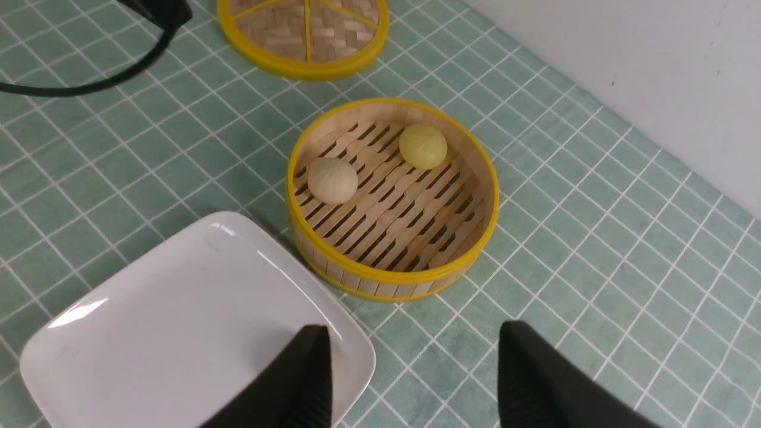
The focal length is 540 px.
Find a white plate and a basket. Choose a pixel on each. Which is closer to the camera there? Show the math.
White plate: at (154, 349), depth ≈ 49.7 cm
Basket: at (392, 244), depth ≈ 56.7 cm
Comparison: 49.7 < 56.7
Closer: white plate
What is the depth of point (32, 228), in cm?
53.7
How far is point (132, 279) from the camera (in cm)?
51.8
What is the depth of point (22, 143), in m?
0.582
